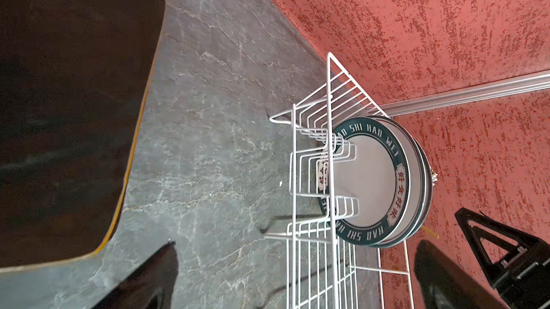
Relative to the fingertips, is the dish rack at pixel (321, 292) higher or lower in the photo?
lower
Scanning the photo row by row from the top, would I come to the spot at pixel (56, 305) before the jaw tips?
no
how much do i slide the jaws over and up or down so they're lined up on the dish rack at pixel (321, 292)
4.4 centimetres right, 32.7 centimetres down
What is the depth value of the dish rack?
39.3 centimetres
